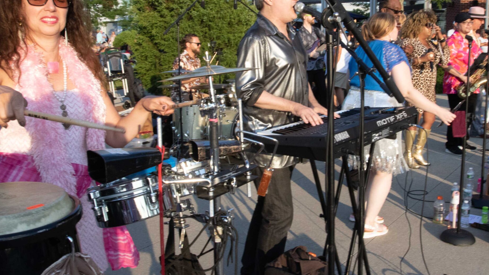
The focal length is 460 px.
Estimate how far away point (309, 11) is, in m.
2.441
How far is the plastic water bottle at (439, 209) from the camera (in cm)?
435.2
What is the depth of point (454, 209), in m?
4.148
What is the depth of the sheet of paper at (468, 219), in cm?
430.9
